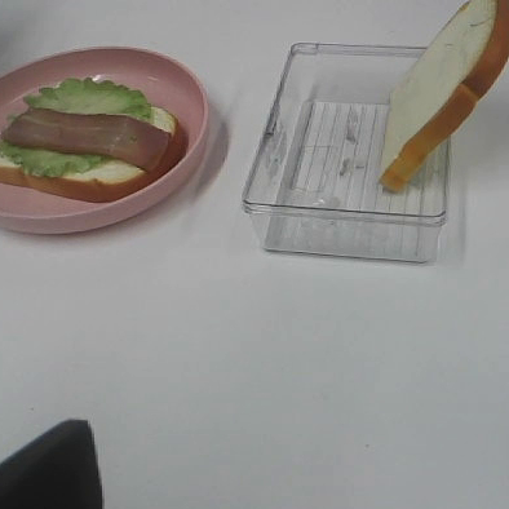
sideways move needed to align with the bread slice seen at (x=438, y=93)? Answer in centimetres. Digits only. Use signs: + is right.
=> 7.7
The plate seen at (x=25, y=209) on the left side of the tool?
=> yes
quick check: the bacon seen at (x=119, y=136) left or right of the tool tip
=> left
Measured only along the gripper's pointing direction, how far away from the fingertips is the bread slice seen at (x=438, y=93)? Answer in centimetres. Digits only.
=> 34.5
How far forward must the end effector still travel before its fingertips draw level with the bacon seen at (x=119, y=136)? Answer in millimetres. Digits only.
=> 381
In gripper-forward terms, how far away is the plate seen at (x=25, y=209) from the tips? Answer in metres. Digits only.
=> 0.369
